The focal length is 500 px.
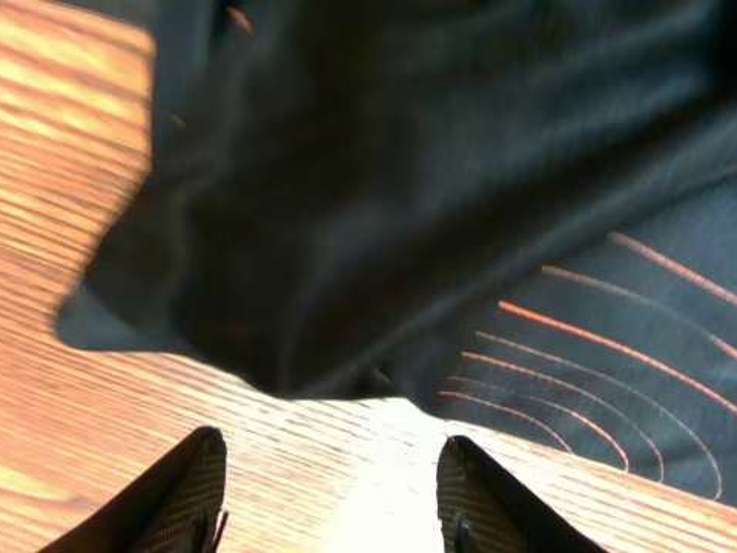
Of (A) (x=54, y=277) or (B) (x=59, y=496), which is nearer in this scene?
(A) (x=54, y=277)

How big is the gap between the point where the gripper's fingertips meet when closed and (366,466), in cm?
5.5

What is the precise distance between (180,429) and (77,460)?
4.4 centimetres

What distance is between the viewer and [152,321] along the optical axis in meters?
0.12

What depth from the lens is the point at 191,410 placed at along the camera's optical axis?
0.14m

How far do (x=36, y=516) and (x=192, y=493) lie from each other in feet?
0.50

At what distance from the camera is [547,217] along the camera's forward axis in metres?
0.11

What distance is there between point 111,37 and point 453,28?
7.2 cm

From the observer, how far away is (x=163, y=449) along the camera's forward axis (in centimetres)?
15.3

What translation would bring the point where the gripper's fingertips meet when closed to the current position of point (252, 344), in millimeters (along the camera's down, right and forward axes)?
(-16, -23, 34)

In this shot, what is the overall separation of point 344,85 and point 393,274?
4.3 centimetres

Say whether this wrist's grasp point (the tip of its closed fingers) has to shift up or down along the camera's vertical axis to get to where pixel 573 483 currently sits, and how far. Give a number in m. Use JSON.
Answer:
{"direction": "down", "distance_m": 0.022}

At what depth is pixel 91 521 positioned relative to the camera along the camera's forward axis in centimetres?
5.7

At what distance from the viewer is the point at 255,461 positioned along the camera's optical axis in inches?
5.90

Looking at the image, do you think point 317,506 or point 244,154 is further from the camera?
point 317,506

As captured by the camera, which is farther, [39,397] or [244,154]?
[39,397]

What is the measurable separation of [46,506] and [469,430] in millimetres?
154

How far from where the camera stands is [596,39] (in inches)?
3.70

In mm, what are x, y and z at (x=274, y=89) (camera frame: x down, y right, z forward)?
(-39, -20, 104)

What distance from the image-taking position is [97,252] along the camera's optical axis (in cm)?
12.2

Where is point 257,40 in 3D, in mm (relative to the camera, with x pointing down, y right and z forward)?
(-48, -23, 100)

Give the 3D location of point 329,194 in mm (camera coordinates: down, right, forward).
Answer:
(-18, -9, 112)

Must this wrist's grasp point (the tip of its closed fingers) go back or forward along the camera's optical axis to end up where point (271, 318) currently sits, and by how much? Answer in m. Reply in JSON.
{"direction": "forward", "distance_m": 0.031}

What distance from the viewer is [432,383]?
130 mm

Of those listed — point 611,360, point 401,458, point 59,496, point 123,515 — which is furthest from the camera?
point 59,496

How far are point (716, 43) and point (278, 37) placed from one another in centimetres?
8.1

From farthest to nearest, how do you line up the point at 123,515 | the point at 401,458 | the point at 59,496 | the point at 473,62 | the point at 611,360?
1. the point at 59,496
2. the point at 401,458
3. the point at 611,360
4. the point at 473,62
5. the point at 123,515
